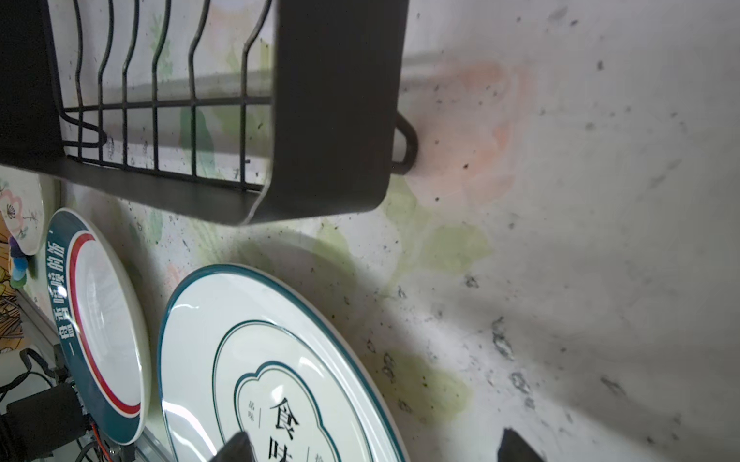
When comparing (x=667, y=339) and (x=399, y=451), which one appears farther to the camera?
(x=399, y=451)

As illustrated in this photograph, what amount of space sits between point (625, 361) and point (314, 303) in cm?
12.5

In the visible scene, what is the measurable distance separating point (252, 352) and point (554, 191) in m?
0.17

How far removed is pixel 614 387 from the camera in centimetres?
9.4

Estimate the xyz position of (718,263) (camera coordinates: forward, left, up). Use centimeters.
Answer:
(8.1, -8.9, -0.8)

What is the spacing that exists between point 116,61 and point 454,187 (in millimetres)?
258

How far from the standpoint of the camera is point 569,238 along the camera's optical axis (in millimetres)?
99

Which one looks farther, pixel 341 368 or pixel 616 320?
pixel 341 368

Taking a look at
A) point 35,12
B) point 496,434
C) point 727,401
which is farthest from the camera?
point 35,12

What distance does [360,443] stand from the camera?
14.4cm

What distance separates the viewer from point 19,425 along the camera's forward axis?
1.017ft

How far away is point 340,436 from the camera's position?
15.3cm

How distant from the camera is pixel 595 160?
3.71 inches

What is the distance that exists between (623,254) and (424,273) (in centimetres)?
6.3

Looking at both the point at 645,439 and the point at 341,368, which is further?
the point at 341,368

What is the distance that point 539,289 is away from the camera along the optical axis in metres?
0.10

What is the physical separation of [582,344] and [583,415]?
0.02 m

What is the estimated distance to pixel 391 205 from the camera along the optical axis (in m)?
0.13

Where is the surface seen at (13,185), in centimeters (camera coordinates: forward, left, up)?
(38.8, 41.2, 4.9)

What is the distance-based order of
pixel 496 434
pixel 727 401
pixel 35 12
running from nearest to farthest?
1. pixel 727 401
2. pixel 496 434
3. pixel 35 12

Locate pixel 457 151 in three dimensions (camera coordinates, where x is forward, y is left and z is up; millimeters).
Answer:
(115, -31, 25)

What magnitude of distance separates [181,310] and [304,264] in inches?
3.51

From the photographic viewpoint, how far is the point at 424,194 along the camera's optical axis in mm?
124
